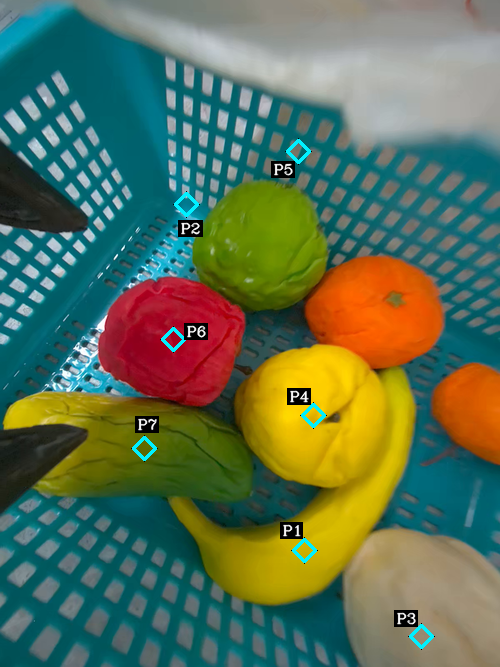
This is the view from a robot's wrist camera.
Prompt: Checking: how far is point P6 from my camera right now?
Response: 12.9 centimetres

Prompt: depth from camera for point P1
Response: 13.7 centimetres

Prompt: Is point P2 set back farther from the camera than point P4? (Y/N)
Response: Y

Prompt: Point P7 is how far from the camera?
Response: 13.0 centimetres

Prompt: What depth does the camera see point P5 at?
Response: 15.5 centimetres

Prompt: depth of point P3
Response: 11.2 centimetres

